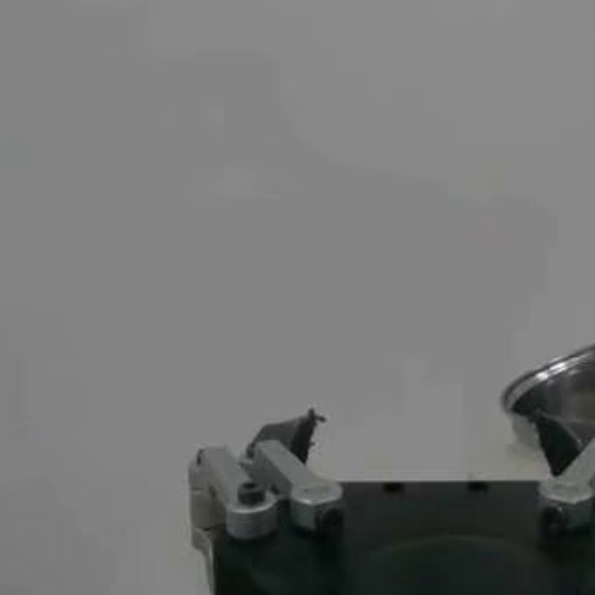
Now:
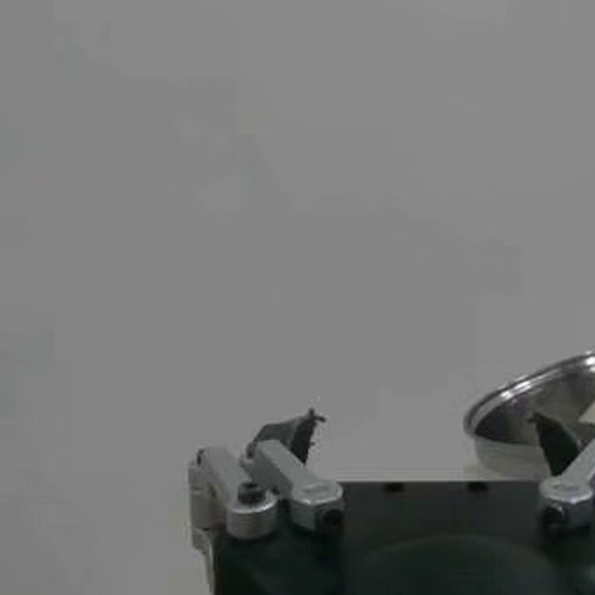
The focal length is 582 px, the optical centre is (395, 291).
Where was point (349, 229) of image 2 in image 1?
[381, 213]
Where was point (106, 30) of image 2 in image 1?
[142, 17]
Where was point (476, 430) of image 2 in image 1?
[512, 409]
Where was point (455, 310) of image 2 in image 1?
[486, 295]
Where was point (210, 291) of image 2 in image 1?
[244, 275]
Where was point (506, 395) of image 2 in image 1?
[541, 375]
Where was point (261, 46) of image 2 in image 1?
[294, 31]
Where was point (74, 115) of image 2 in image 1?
[112, 101]
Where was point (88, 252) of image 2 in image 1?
[126, 236]
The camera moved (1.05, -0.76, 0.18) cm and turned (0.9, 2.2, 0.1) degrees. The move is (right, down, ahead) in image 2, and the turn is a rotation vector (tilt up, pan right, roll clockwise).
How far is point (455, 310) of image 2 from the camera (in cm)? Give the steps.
In image 1: (486, 295)
Lens distortion: small
Without the rotation = (486, 295) rotated by (-0.9, -2.2, -0.1) degrees = (463, 304)
Parallax in x = 463 - 455 = 8 px, too small to triangulate
Estimated depth ≈ 68.8 cm
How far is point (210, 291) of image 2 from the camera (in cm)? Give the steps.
In image 1: (244, 275)
Lens distortion: small
Without the rotation = (244, 275) rotated by (-0.9, -2.2, -0.1) degrees = (220, 284)
Parallax in x = 220 - 210 = 10 px
Pixels from centre = 220 - 395 = -175 px
Depth = (focal length * move right - pixels from centre * move ahead) / parallax = (582 * 1.05 - (-175) * 0.18) / 10 = (611.1 - (-31.5)) / 10 = 642.6 / 10 = 64.3 cm
